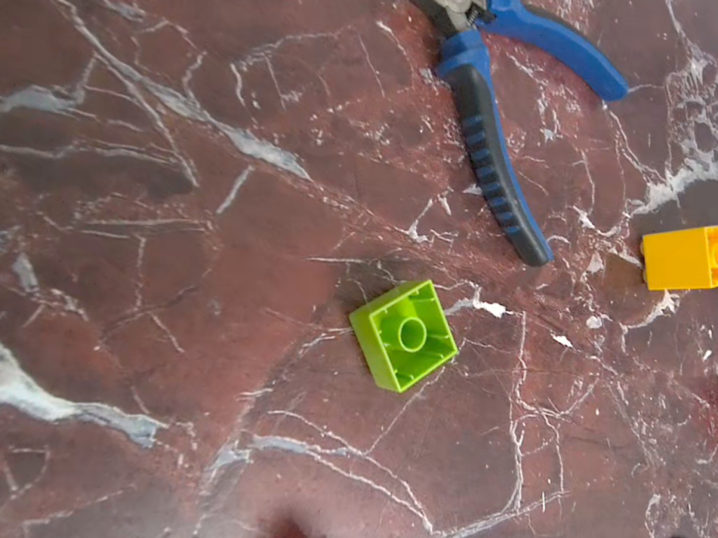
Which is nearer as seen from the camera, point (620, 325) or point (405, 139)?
point (405, 139)

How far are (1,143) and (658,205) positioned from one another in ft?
1.11

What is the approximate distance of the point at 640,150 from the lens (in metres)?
0.31

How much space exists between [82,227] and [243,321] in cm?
6.0

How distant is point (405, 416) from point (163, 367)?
0.334 feet

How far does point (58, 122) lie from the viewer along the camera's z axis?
0.17 metres

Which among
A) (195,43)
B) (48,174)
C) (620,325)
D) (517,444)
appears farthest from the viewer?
(620,325)

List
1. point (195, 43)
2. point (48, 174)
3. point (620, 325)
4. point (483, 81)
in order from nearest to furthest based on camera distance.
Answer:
1. point (48, 174)
2. point (195, 43)
3. point (483, 81)
4. point (620, 325)

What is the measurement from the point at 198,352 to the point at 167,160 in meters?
0.07

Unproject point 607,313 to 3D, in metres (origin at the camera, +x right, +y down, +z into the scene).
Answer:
(0.147, 0.025, 0.286)

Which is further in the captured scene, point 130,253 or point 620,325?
point 620,325

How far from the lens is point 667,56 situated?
0.33 metres

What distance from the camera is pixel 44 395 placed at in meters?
0.17

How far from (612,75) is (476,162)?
10.8 cm

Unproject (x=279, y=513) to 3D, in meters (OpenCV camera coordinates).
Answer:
(-0.029, 0.088, 0.198)

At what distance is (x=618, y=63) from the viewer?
0.30m

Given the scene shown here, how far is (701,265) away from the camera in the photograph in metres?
0.27

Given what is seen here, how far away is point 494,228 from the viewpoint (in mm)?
252

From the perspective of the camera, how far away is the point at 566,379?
10.59 inches

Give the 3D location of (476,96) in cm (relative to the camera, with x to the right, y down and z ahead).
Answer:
(5.4, -7.4, 22.8)

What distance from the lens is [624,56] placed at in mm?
306

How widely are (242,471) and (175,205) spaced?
0.309ft

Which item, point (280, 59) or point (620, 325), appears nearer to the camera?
point (280, 59)
